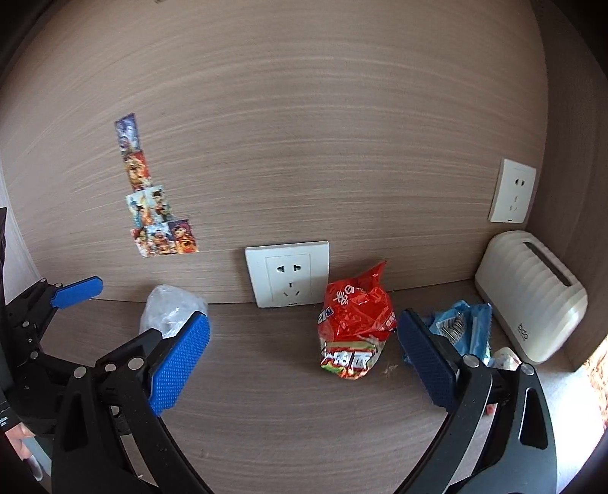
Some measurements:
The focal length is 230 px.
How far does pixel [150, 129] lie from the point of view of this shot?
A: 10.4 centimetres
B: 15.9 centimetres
B: 15.9 centimetres
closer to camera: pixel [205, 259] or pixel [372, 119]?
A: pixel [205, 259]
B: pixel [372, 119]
B: pixel [372, 119]
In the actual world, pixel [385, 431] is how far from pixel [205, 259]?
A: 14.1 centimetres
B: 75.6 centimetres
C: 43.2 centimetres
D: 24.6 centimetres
D: 24.6 centimetres
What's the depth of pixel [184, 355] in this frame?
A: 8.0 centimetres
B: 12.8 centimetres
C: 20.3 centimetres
A: 8.0 centimetres
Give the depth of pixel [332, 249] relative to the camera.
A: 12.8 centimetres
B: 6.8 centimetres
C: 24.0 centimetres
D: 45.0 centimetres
C: 24.0 centimetres
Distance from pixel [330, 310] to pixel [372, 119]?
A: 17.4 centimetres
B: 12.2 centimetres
A: 17.4 centimetres
